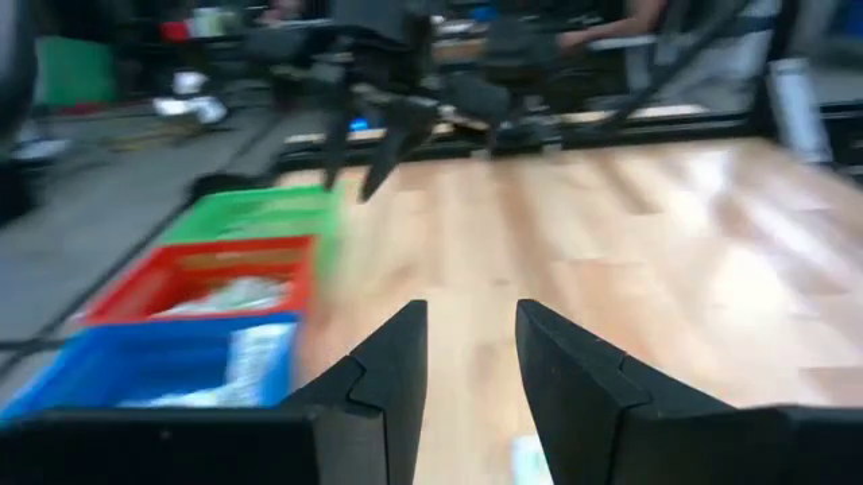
- For alignment with the small green plastic bin seen at (294, 210), is a rightward move of the end effector required?
[A] No
[B] Yes
- A
- For alignment with the blue bin seen at (127, 363), is a rightward move of the end effector required?
[A] Yes
[B] No
- B
- Camera-to-blue bin seen at (127, 363) range?
[A] 7.0 inches
[B] 12.5 inches
- B
- Estimate how much forward motion is left before the fingertips draw level with the small green plastic bin seen at (294, 210).
[A] 10.0 inches
[B] 22.7 inches
[C] 34.3 inches
[D] 15.1 inches
- D
